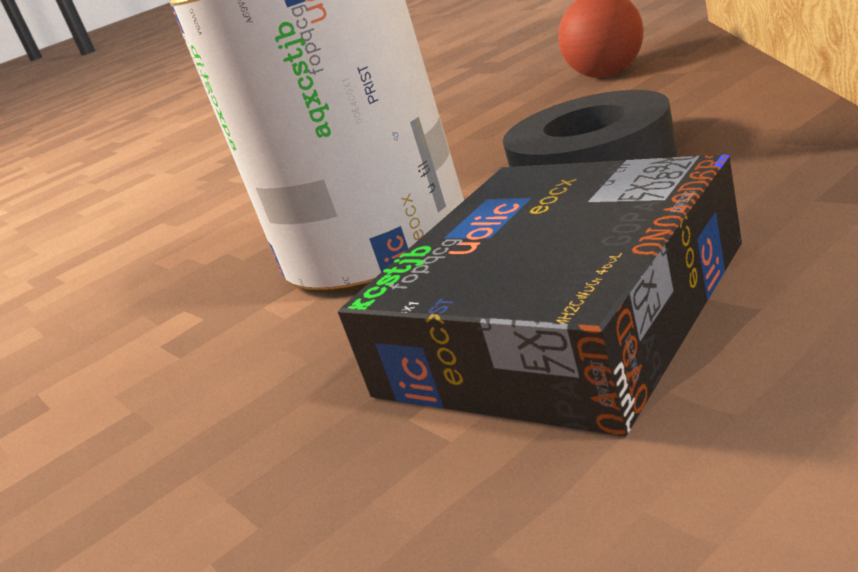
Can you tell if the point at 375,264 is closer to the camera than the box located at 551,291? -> no
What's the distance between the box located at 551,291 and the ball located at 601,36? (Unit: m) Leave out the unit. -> 0.258
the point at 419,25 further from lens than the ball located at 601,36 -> yes
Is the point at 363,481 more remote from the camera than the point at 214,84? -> no
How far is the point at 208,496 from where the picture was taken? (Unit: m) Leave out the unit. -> 0.212
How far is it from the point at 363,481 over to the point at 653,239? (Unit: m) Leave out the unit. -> 0.089
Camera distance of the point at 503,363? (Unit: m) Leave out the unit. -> 0.194
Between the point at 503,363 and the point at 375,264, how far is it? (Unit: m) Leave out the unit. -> 0.102
